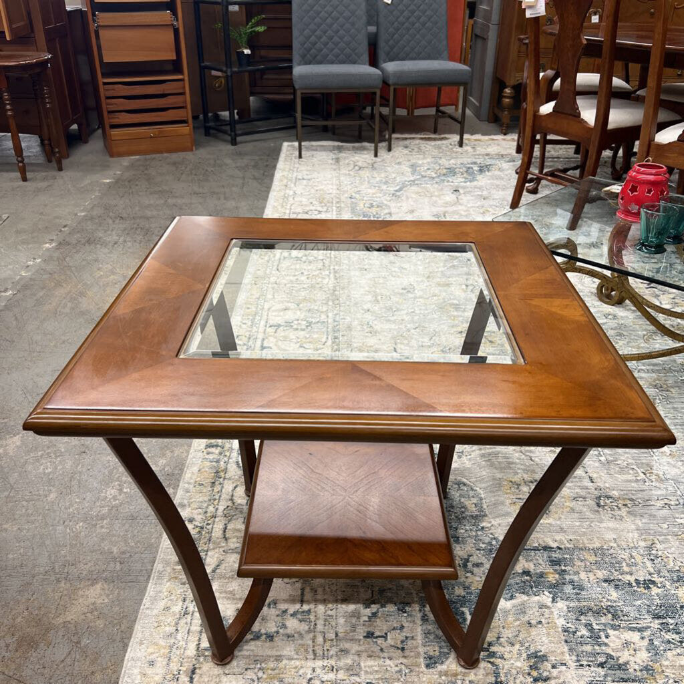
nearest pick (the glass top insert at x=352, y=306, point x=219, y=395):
Point x=219, y=395.
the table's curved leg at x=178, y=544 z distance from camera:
1.3 meters.
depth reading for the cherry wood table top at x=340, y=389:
1.2 meters.
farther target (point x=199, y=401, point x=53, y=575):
Point x=53, y=575.
